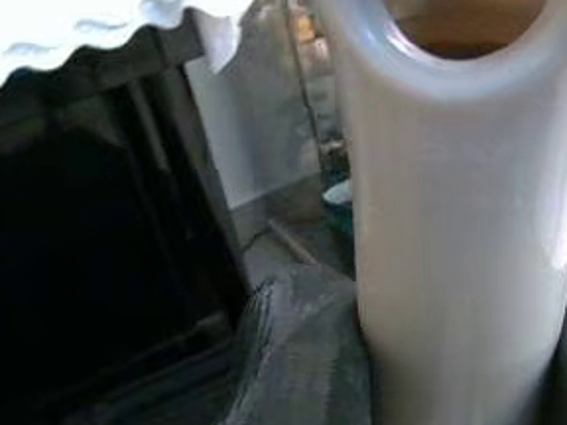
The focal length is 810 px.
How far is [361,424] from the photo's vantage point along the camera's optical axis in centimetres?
6.9

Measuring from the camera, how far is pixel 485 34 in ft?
0.238

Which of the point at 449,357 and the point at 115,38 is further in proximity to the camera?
the point at 115,38

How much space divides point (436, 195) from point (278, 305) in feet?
0.091

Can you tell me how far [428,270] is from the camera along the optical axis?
70mm

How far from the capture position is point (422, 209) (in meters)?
0.067

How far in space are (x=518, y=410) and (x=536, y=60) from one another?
0.038 m

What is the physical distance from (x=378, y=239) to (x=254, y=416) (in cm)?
1.9

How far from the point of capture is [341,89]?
68mm

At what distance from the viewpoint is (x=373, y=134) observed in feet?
0.218

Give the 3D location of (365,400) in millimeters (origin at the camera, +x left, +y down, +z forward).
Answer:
(-8, 17, 73)

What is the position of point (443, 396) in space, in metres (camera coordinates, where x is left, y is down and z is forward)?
(-0.016, 0.018, 0.078)

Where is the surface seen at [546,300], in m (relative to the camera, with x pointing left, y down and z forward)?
(-0.024, 0.008, 0.072)

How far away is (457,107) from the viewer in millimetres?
61

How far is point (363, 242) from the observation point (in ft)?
0.250

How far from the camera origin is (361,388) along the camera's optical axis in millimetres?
74

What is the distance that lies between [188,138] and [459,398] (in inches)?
34.01

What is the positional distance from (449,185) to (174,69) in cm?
84.3
